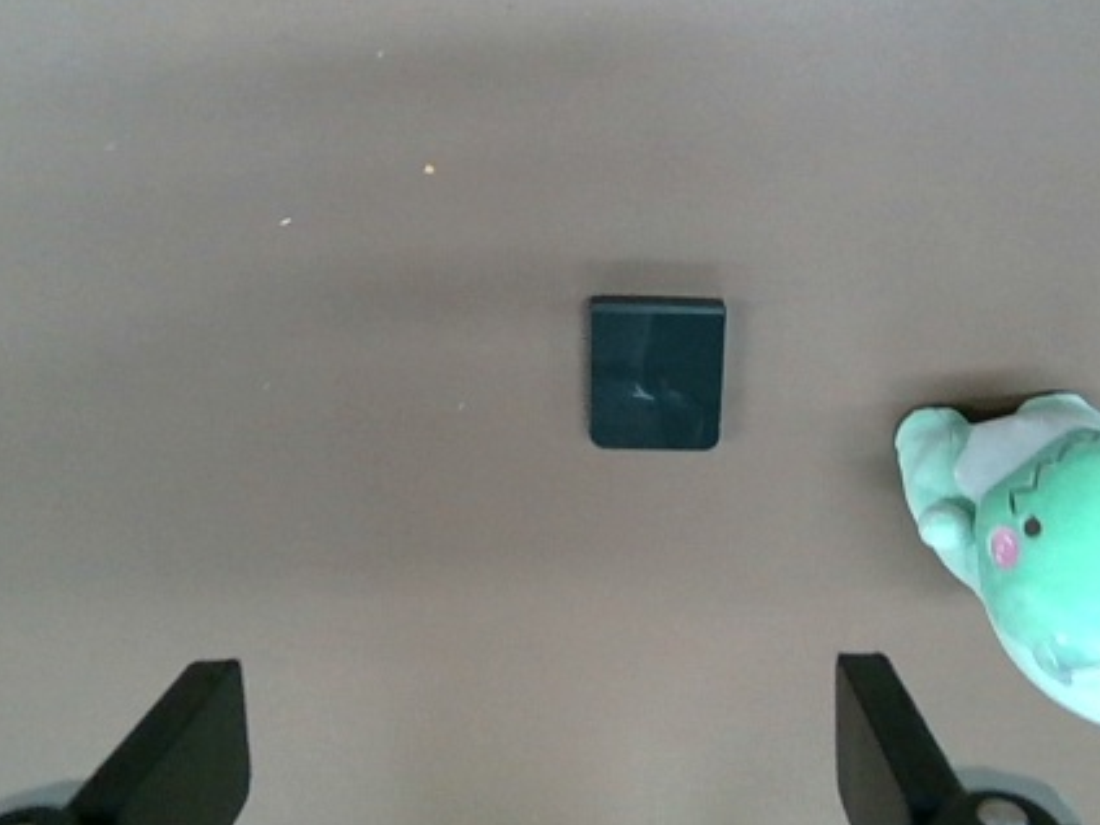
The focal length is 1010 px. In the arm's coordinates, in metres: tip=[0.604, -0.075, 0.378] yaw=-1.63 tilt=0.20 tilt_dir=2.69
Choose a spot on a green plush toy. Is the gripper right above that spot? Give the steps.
Green plush toy: at (1096, 546)
Going straight down, the gripper lands at: (634, 207)
Error right in the image ≈ 0.186 m
Error up in the image ≈ -0.100 m
Image right, in the arm's axes = (cos(yaw), sin(yaw)) = (cos(-1.63), sin(-1.63)) = (-0.059, -0.998)
Image up, in the arm's axes = (-sin(yaw), cos(yaw)) = (0.998, -0.059)
Move = error right × image right + error up × image up = 0.186 × (-0.059, -0.998) + (-0.100) × (0.998, -0.059) = (-0.111, -0.180) m
New position = tip + move = (0.604, -0.075) + (-0.111, -0.180) = (0.493, -0.255) m
Length of the move = √((-0.111)² + (-0.180)²) = 0.211 m
Lined up (within 0.02 m)? 0.211 ≥ 0.02, so no
